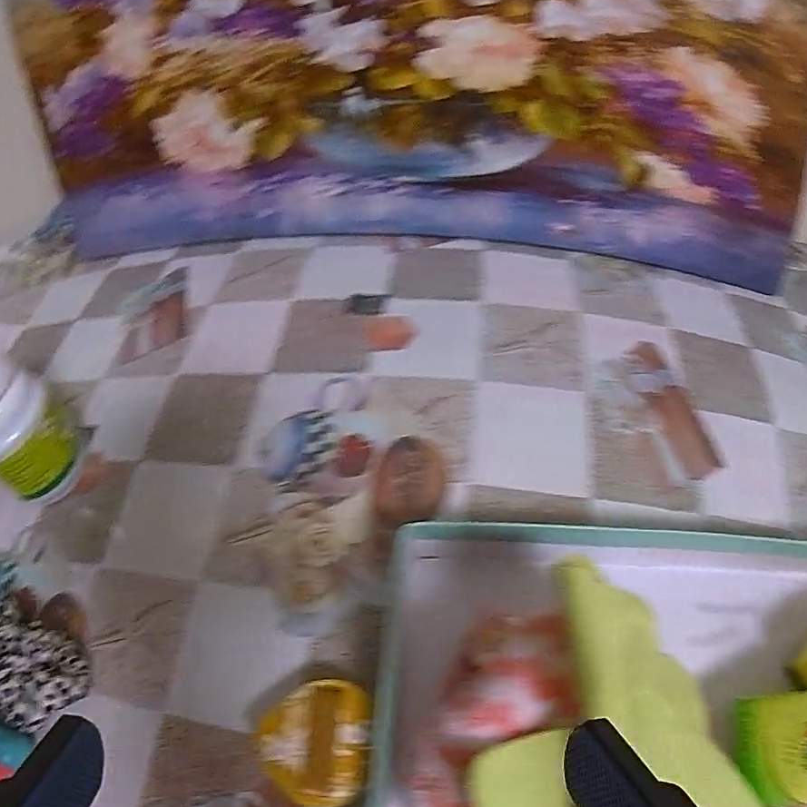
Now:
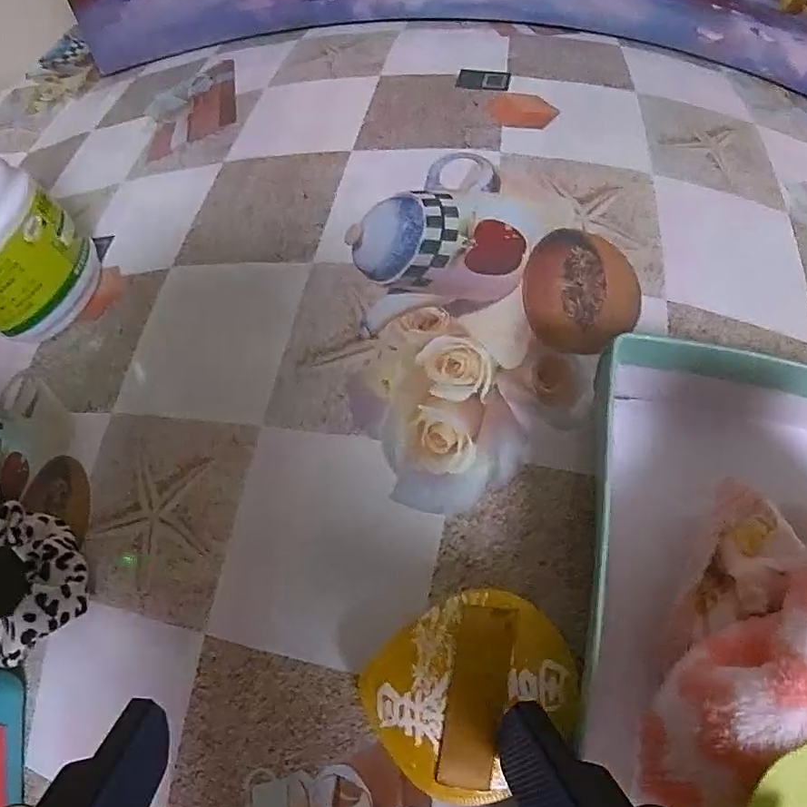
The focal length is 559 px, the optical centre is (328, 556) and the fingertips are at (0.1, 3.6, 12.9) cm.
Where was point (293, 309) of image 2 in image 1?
[222, 500]
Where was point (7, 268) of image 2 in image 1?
[27, 456]
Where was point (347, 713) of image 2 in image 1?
[251, 758]
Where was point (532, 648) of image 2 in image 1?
[356, 713]
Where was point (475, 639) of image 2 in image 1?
[324, 708]
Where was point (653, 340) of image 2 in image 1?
[431, 525]
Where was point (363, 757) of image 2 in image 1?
[262, 786]
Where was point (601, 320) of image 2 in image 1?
[418, 505]
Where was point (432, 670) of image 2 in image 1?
[297, 726]
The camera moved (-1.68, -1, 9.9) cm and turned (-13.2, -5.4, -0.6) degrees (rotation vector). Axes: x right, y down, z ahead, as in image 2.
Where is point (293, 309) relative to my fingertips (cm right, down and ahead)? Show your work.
Same point in image 1: (222, 500)
Lens distortion: too large to triangulate
Depth ≈ 17.7 cm
Right of the camera ≈ -1.2 cm
Down from the camera ≈ -8.5 cm
Offset = (right, down, depth) - fingertips = (-1.2, -8.5, 17.7) - (0.1, 3.6, 12.9) = (-1.3, -12.1, 4.8) cm
Between the fingers? no
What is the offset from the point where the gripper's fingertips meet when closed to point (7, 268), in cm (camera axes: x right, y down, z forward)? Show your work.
Same point in image 1: (27, 456)
Lens distortion: too large to triangulate
Depth ≈ 16.2 cm
Right of the camera ≈ -11.9 cm
Down from the camera ≈ -10.7 cm
Offset = (right, down, depth) - fingertips = (-11.9, -10.7, 16.2) - (0.1, 3.6, 12.9) = (-12.0, -14.3, 3.3) cm
Between the fingers? no
